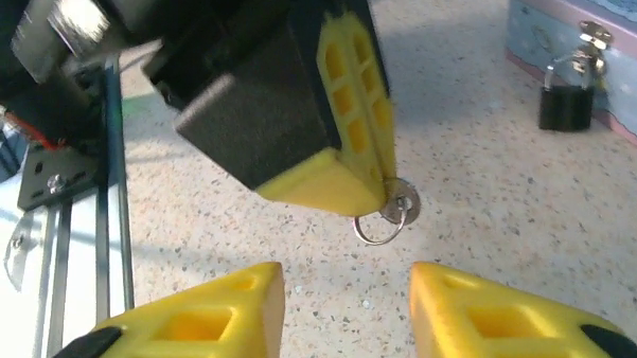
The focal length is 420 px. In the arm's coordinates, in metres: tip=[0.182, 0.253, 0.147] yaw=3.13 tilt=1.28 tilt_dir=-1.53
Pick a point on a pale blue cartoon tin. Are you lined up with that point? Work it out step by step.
Pale blue cartoon tin: at (625, 10)
Going straight down, the gripper lands: below the image
Error right in the image ≈ 0.157 m
Error up in the image ≈ 0.178 m
Image right, in the arm's axes = (cos(yaw), sin(yaw)) = (cos(3.13), sin(3.13)) = (-1.000, 0.012)
Image up, in the arm's axes = (-sin(yaw), cos(yaw)) = (-0.012, -1.000)
Move = error right · image right + error up · image up = 0.157 · (-1.000, 0.012) + 0.178 · (-0.012, -1.000) = (-0.159, -0.176) m
New position = tip + move = (0.182, 0.253) + (-0.159, -0.176) = (0.023, 0.077) m
Distance to move = √((-0.159)² + (-0.176)²) = 0.237 m
Lined up (within 0.02 m)? 0.237 ≥ 0.02, so no
